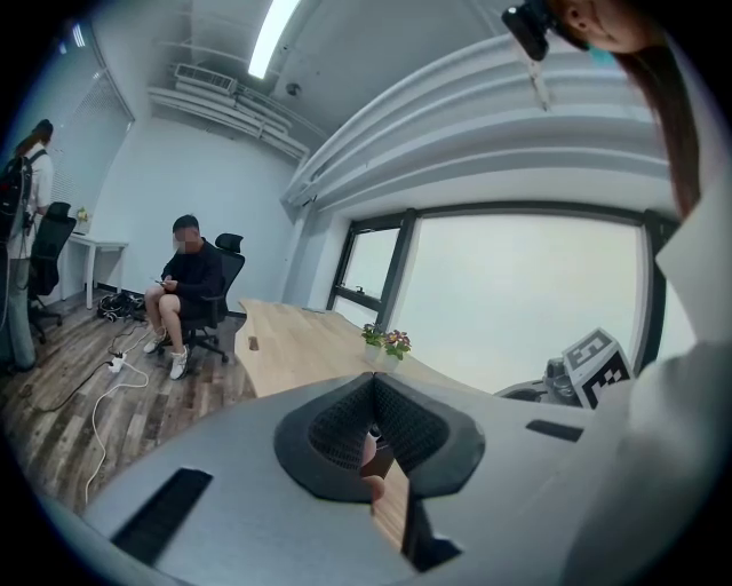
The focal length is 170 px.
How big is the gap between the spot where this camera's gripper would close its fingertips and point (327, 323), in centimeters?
99.0

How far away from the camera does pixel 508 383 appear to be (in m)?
0.74

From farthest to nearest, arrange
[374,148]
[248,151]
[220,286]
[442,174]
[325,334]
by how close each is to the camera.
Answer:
[248,151], [220,286], [374,148], [442,174], [325,334]

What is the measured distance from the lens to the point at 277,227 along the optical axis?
2.37 meters

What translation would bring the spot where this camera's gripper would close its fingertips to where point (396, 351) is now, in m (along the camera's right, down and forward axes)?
(0.089, 0.167, 0.487)

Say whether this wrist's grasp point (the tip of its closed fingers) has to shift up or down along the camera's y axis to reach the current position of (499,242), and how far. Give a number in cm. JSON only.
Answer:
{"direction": "up", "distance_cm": 36.3}

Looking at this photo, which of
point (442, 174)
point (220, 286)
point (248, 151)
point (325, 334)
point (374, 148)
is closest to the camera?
point (325, 334)

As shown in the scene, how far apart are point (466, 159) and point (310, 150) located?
7.520 feet

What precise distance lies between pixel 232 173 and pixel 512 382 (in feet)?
11.91

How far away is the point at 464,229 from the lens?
110.7cm

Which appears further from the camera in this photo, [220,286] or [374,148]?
[220,286]

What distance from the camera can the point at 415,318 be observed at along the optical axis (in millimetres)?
1290

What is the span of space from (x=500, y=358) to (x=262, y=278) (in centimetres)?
288.5

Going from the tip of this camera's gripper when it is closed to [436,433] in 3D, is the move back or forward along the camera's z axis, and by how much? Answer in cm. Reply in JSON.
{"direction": "back", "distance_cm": 5.2}

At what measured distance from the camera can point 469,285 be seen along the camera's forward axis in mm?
1034

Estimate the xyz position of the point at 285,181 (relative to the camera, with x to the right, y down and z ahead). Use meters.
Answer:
(-1.307, -1.707, 2.275)

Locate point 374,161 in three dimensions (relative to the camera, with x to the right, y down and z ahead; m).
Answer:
(0.044, -1.063, 1.230)

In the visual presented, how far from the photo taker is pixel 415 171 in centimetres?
109.6

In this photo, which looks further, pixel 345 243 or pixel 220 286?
pixel 345 243

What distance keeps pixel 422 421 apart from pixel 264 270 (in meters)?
2.83

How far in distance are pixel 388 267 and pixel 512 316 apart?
1.05 m

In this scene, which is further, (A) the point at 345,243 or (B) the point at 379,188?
(A) the point at 345,243

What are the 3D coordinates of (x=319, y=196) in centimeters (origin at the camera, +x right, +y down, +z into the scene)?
(-67.1, -128.2, 212.4)

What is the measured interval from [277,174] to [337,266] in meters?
1.81

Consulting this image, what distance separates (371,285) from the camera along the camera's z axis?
1.70 meters

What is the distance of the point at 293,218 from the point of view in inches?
98.50

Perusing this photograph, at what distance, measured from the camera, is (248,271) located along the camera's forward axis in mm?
2223
